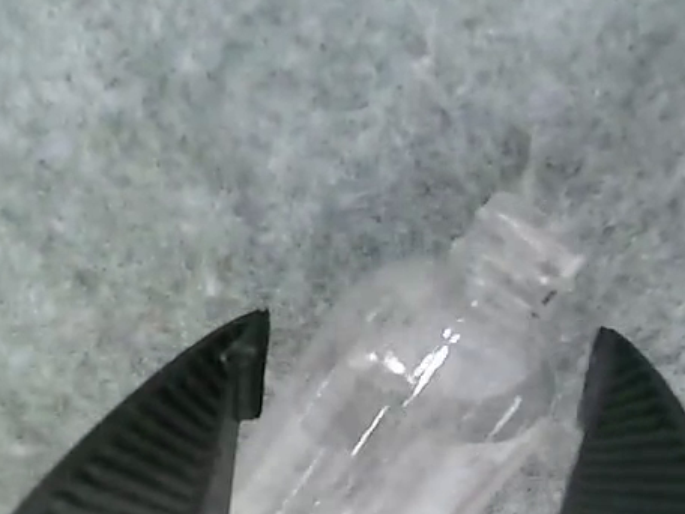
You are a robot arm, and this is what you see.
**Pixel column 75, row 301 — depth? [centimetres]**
14.0 cm

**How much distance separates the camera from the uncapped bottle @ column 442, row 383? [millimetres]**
148 mm

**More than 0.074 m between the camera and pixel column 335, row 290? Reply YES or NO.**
YES

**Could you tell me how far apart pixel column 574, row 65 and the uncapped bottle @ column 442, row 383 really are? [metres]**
0.071 m

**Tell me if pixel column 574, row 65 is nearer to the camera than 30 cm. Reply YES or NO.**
YES

